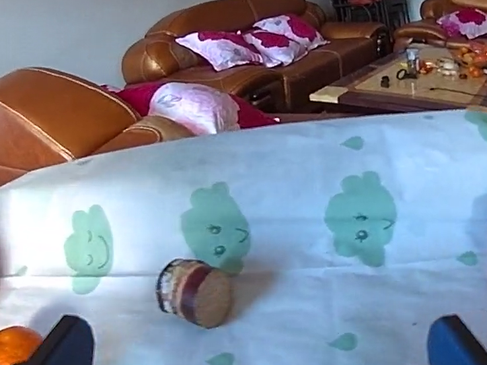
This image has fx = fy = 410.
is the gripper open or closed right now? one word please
open
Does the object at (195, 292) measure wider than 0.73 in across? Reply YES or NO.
YES.
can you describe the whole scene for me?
It looks like a living room seen over a pale cloth printed with green smiling cloud-like faces and small leaf or drop shapes. A small round object with a brown end and a patterned side lies on the cloth, with part of something orange at the left edge and dark gripper tips in the bottom corners. Behind it are brown leather sofas with pink and white cushions, and a wooden table with assorted things on it.
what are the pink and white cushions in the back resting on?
They're resting on a brown leather sofa.
